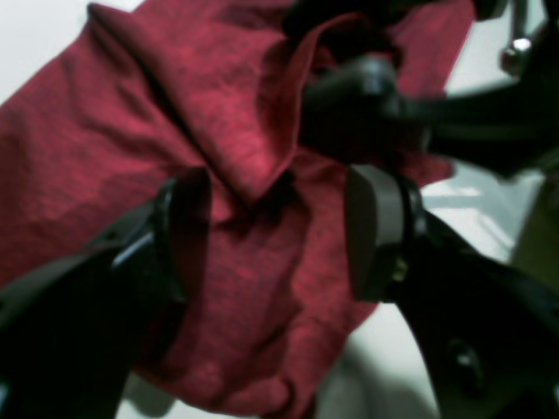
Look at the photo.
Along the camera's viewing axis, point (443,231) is 7.9 cm out.
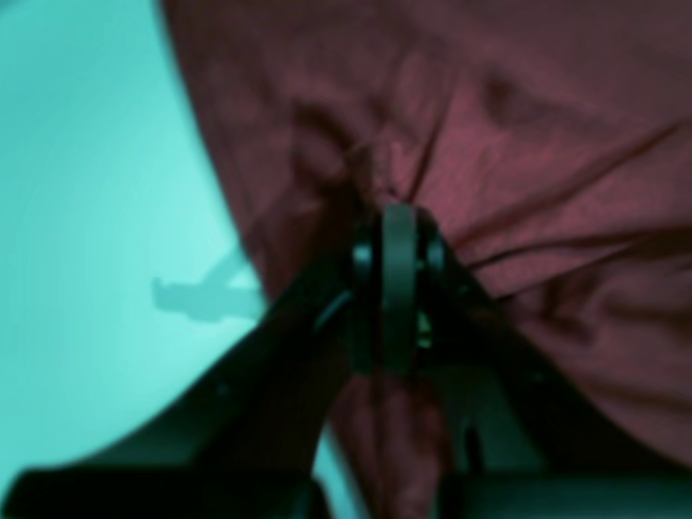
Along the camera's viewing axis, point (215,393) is 6.3 cm out.
